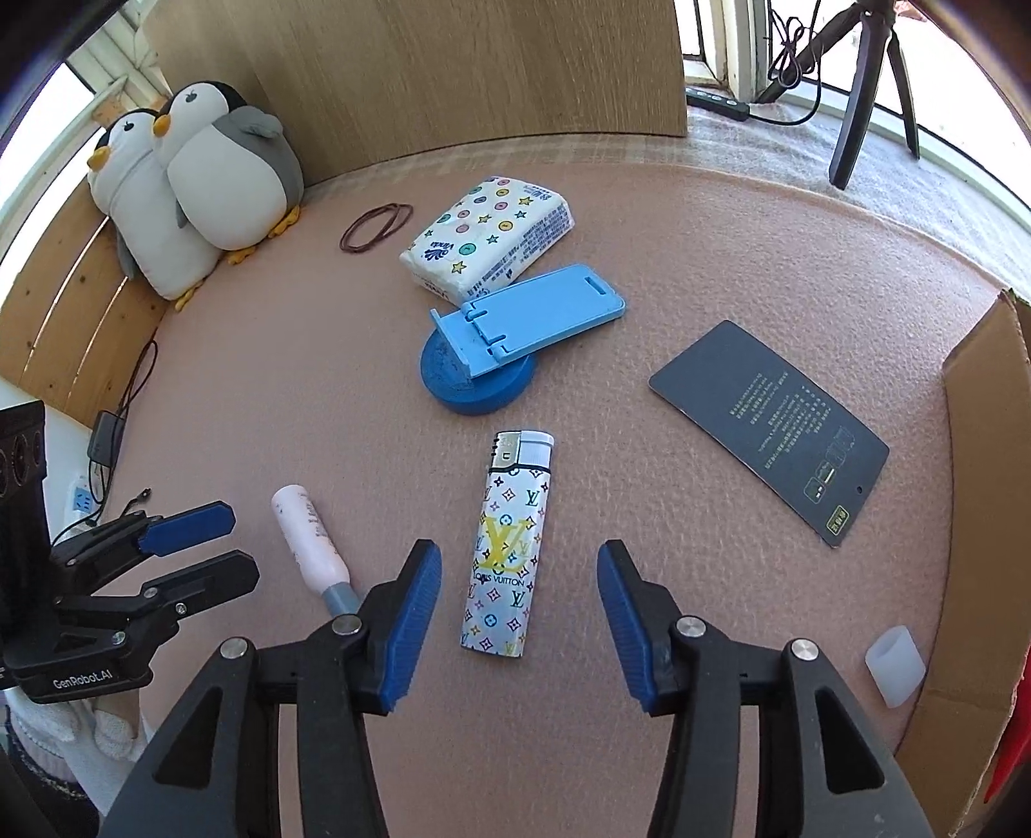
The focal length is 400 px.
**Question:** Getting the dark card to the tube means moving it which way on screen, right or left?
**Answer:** left

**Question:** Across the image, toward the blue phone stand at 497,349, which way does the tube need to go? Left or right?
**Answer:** right

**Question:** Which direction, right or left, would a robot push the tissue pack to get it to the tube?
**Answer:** left

